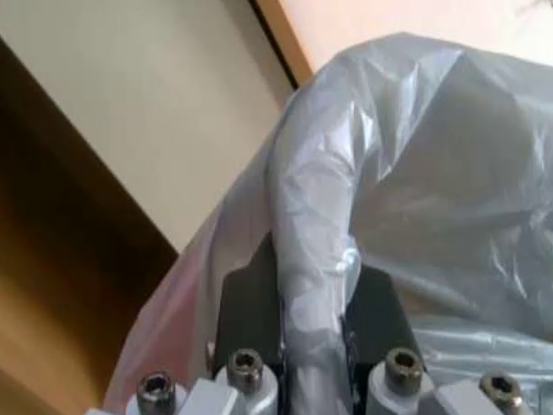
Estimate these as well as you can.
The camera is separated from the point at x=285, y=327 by 10.5 centimeters.
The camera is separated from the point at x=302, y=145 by 12.0 centimeters.
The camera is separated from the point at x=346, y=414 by 9.8 centimeters.
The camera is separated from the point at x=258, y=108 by 34.5 centimeters.
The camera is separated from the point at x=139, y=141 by 34.3 centimeters.
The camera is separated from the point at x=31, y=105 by 61.7 centimeters.
